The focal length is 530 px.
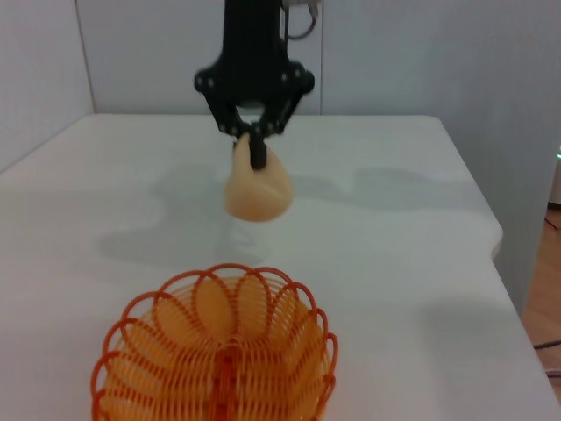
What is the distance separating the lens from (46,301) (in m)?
0.438

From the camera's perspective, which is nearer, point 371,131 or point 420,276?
point 420,276

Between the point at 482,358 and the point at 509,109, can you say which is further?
the point at 509,109

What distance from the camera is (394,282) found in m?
0.452

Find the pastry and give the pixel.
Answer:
(260, 192)

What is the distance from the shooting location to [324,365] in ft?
1.023

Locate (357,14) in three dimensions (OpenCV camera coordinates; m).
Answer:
(0.120, -0.290, 0.785)

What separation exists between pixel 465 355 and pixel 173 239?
0.286m

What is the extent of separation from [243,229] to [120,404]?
265mm

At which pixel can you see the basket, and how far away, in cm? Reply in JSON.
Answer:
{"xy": [215, 352], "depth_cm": 35.6}

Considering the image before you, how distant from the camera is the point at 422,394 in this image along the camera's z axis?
342mm

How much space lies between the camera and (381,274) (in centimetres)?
46.3

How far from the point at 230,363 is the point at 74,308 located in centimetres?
15.6

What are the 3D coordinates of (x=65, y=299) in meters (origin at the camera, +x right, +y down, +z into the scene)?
(-0.170, 0.071, 0.439)

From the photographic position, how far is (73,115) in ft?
2.730

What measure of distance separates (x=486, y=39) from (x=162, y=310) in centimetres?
64.1

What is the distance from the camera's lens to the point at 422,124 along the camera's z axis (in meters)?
0.819

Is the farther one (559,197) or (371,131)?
(559,197)

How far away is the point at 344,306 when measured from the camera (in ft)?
1.392
